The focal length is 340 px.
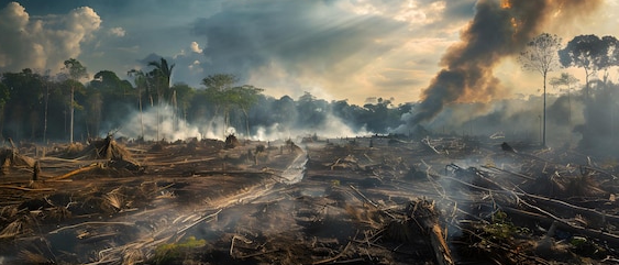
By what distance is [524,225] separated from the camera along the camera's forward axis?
863cm

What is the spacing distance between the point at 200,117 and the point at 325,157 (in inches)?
1750

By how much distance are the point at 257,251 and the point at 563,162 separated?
2535cm

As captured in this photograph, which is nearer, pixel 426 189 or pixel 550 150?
pixel 426 189

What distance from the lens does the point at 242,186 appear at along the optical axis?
13345 millimetres

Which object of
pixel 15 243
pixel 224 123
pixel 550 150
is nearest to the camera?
pixel 15 243

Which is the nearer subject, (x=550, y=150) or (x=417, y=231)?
(x=417, y=231)

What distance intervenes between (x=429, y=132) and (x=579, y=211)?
43949mm

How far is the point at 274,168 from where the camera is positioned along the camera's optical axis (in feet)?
64.5

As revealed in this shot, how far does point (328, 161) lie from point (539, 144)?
1038 inches

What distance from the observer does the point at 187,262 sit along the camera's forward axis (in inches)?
212

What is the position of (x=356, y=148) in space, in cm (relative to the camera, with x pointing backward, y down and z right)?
(-3235, 157, 444)

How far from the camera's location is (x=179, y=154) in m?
24.7

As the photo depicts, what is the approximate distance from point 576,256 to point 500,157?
19.0 m

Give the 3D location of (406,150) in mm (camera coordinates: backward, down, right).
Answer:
(-31257, 1609, 8771)

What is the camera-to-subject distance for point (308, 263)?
18.3ft

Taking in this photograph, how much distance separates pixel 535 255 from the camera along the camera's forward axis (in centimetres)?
621

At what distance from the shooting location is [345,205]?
9.97 m

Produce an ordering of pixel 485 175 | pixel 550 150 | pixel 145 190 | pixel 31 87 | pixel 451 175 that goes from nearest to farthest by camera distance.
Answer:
1. pixel 145 190
2. pixel 485 175
3. pixel 451 175
4. pixel 550 150
5. pixel 31 87

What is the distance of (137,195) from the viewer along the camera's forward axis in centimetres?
977

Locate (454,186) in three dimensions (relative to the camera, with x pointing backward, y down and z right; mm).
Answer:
(-13448, 2107, 5656)

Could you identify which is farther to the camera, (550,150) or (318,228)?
(550,150)

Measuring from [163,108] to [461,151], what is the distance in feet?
151
